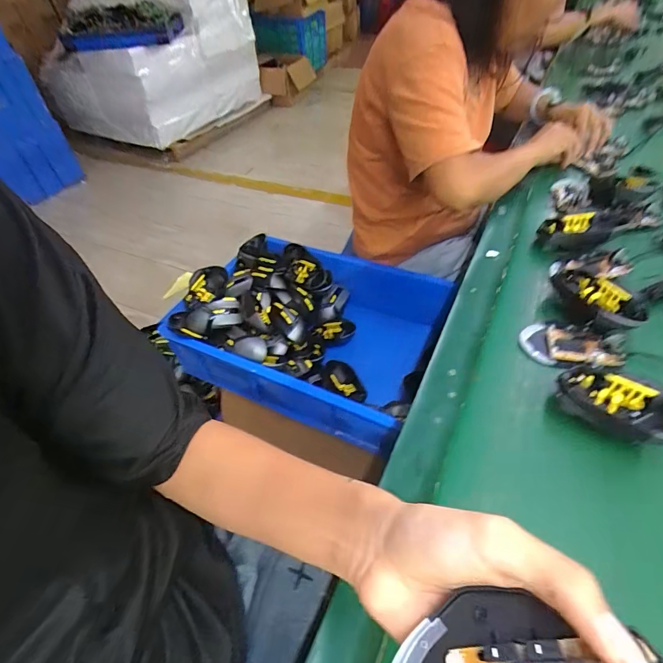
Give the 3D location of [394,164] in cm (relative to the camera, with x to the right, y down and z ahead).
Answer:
(12.8, -33.6, 80.0)

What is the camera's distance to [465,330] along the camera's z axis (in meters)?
0.49

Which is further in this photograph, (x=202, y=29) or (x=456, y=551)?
(x=202, y=29)

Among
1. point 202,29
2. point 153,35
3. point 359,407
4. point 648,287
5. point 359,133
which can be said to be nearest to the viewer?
point 648,287

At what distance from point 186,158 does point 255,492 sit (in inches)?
100.42

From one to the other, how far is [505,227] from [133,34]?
2.12 meters

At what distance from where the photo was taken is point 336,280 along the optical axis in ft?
3.19

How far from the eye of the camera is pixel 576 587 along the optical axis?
0.486 ft

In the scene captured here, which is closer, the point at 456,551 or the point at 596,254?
the point at 456,551

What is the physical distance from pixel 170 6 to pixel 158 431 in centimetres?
265.3

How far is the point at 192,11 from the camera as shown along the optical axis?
2.17m

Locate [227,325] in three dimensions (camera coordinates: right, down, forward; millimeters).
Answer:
(-215, -12, 825)

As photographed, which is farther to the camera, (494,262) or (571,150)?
(571,150)

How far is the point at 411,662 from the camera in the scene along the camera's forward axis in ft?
0.59

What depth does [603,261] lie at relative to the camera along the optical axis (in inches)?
21.51

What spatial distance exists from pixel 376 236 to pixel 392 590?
2.655 feet

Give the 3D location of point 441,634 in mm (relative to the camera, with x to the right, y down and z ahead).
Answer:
(52, 144, 182)

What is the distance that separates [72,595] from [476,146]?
717 mm

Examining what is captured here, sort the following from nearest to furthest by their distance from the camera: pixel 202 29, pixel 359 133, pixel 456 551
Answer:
pixel 456 551, pixel 359 133, pixel 202 29

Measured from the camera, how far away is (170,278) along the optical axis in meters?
1.87

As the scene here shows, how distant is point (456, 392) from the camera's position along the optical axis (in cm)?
43.7

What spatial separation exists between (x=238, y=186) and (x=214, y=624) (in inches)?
89.31

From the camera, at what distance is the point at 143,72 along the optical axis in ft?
6.87
